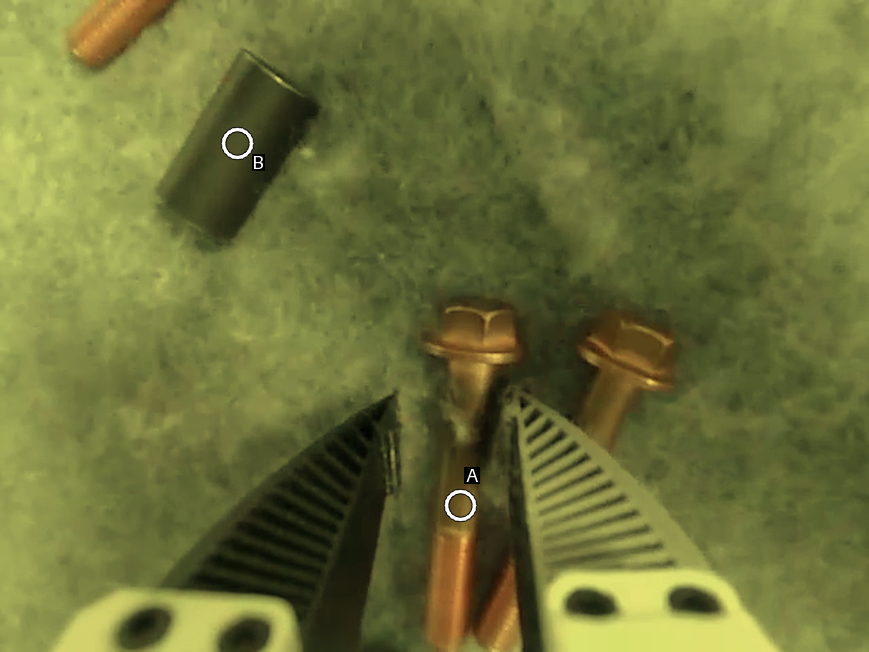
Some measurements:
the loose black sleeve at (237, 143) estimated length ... 3.4 centimetres.
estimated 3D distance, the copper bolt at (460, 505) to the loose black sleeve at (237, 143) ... 8.3 centimetres.
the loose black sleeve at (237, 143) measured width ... 1.9 centimetres.
